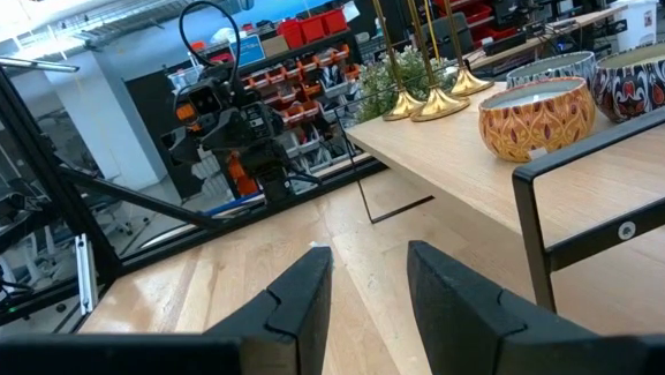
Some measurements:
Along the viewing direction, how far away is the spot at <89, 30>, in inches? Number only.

170.3

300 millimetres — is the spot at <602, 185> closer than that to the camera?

yes

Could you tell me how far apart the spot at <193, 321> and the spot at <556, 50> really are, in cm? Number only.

341.6

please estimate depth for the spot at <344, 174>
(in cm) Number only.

79.9

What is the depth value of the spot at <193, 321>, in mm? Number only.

473

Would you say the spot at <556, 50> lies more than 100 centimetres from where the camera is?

yes

